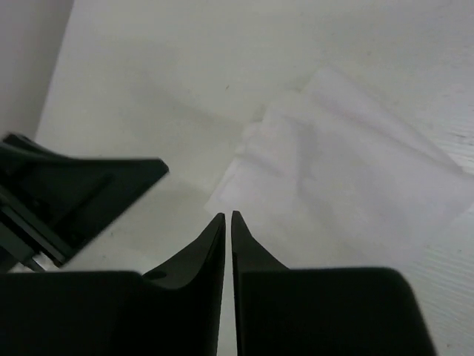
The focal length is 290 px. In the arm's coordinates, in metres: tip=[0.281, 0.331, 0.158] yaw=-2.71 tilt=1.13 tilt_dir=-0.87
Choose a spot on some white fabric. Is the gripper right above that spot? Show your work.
White fabric: pixel (329, 189)
Where the gripper would land: (309, 225)
Error right in the image ≈ 0.021 m
Error up in the image ≈ 0.031 m
Image right, in the arm's axes = (cos(yaw), sin(yaw)) = (cos(-2.71), sin(-2.71)) = (-0.908, -0.418)
Image up, in the arm's axes = (-sin(yaw), cos(yaw)) = (0.418, -0.908)
Move = error right · image right + error up · image up = 0.021 · (-0.908, -0.418) + 0.031 · (0.418, -0.908) = (-0.006, -0.037) m
New position = tip + move = (0.281, 0.331) + (-0.006, -0.037) = (0.275, 0.294) m
Length of the move = √((-0.006)² + (-0.037)²) = 0.037 m
Lined up (within 0.02 m)? 0.037 ≥ 0.02, so no
